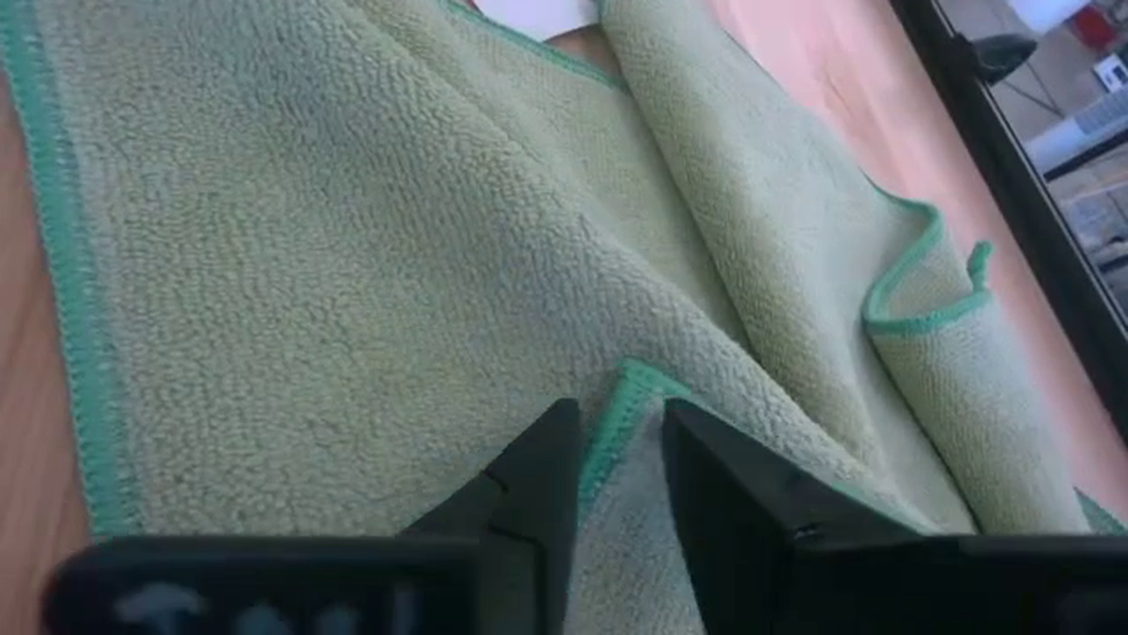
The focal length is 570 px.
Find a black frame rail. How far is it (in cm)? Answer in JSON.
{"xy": [1083, 302], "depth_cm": 28.8}
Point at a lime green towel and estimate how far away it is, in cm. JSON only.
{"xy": [390, 219], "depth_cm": 11.5}
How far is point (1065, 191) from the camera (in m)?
2.845
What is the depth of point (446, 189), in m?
0.115
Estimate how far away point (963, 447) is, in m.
0.177
